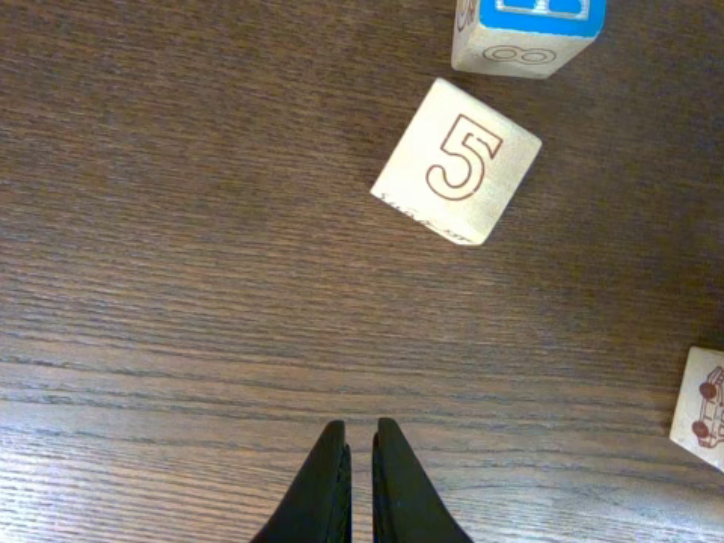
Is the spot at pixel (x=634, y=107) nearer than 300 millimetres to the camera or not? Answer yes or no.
Yes.

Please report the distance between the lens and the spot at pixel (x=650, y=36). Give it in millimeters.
Around 148 millimetres.

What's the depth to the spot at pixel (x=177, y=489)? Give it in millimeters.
Around 151 millimetres.

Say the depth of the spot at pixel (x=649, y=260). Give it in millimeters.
Around 152 millimetres.

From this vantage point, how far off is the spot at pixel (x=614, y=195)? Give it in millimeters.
Around 150 millimetres.

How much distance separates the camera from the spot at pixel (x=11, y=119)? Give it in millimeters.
Around 143 millimetres.

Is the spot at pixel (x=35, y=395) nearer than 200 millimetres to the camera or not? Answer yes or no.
Yes.

